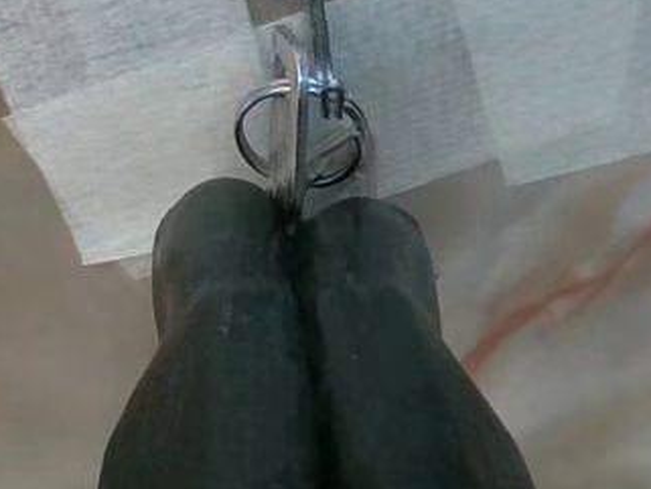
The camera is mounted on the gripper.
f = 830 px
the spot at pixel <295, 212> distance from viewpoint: 11.0 centimetres
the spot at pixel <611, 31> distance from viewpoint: 11.4 centimetres
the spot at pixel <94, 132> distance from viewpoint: 10.5 centimetres
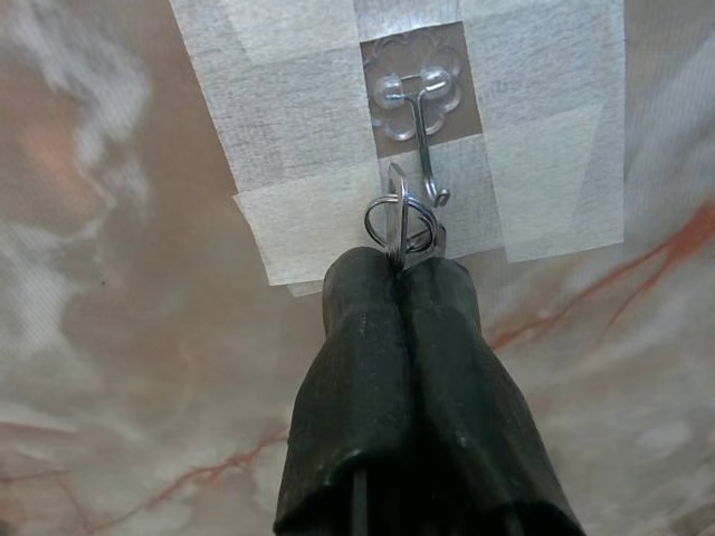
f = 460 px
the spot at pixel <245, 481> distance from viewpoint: 17.1 centimetres
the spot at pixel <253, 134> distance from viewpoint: 9.6 centimetres
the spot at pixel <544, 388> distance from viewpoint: 16.2 centimetres
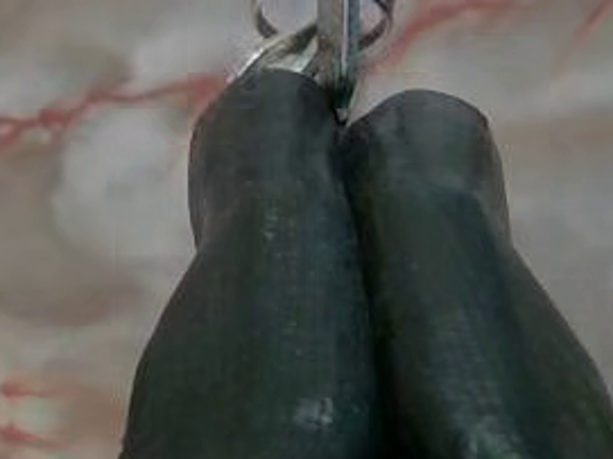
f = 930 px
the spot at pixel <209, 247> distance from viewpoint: 7.3 centimetres
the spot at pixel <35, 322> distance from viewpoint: 29.6 centimetres
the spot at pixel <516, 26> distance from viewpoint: 22.9 centimetres
